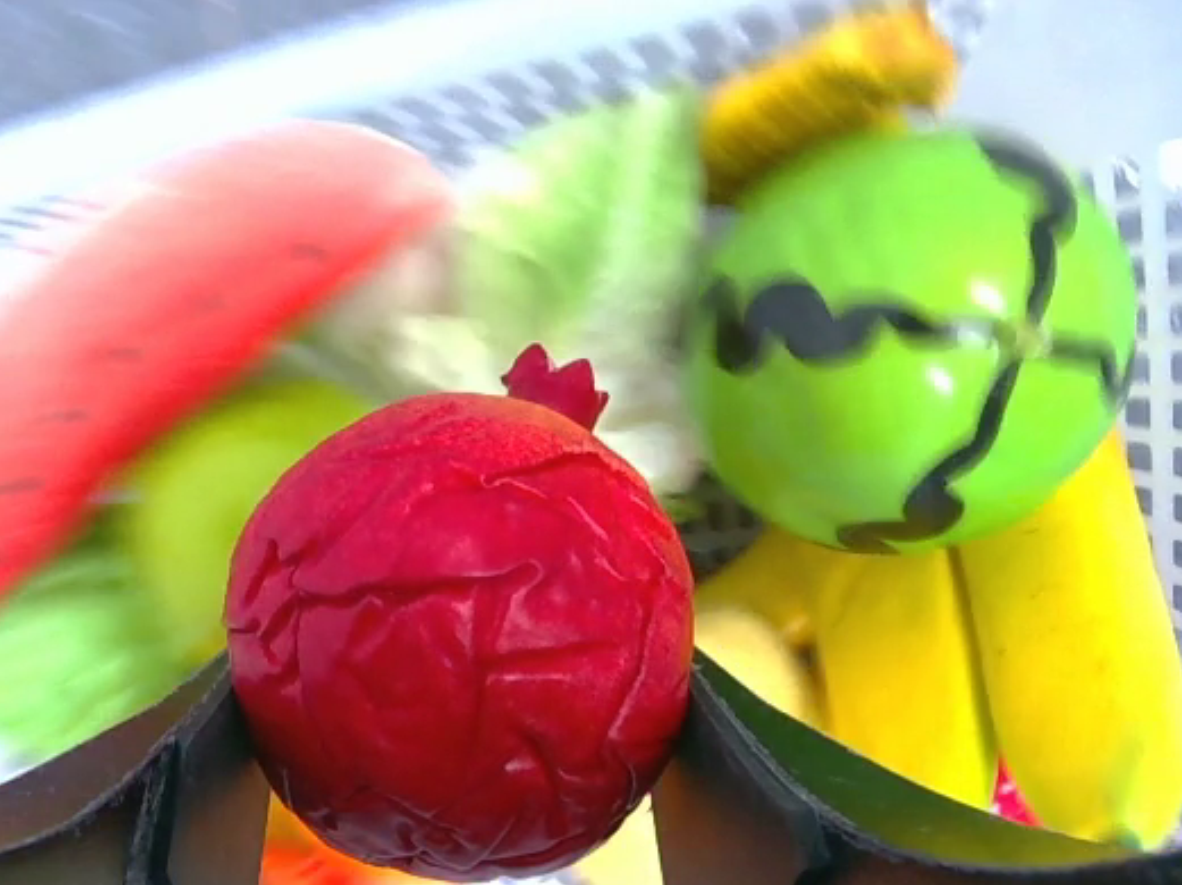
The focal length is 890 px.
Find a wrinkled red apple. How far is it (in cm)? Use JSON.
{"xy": [459, 618], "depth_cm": 10.0}
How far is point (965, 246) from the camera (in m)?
0.145
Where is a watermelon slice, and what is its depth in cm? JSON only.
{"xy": [157, 312], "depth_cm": 18.7}
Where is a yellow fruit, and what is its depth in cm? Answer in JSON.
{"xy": [1081, 663], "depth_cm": 16.6}
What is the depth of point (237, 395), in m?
0.192
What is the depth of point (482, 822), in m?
0.106
